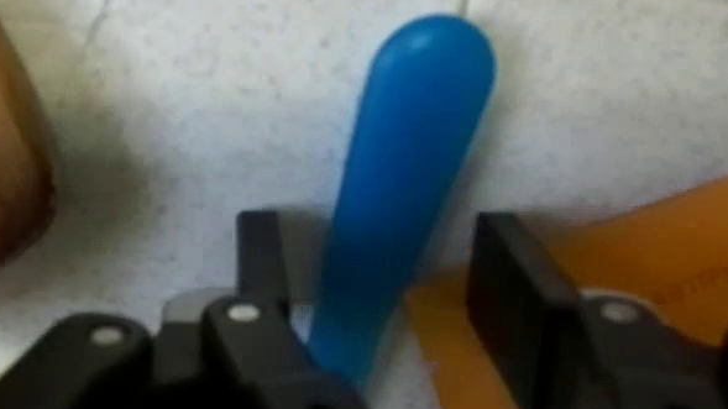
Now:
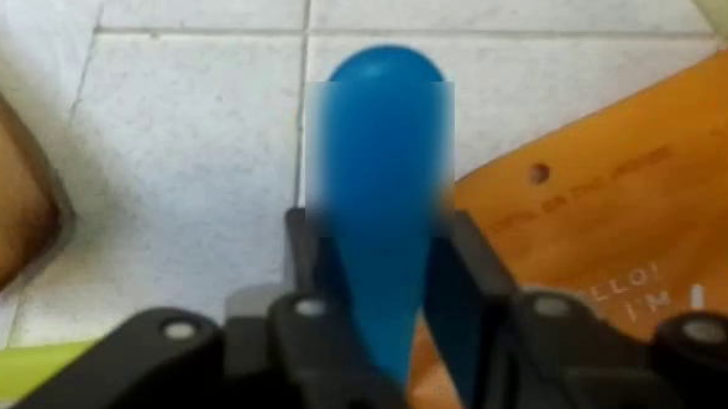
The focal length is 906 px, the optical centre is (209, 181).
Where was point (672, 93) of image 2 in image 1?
out of view
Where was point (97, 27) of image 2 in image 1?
out of view
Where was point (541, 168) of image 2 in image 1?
out of view
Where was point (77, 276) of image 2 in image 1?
[57, 288]
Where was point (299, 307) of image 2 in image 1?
on the gripper
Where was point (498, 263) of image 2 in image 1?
on the gripper
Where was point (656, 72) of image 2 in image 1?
out of view
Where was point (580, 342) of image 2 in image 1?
on the gripper
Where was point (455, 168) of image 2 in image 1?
[642, 193]
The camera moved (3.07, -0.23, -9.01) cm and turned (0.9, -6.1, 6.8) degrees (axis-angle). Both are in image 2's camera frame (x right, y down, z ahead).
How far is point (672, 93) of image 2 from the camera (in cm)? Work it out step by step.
Same point in image 1: out of view, so can't triangulate
Estimated depth ~ 23.3 cm
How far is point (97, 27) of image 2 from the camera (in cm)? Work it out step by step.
Same point in image 1: out of view, so can't triangulate
Estimated depth ~ 23.8 cm
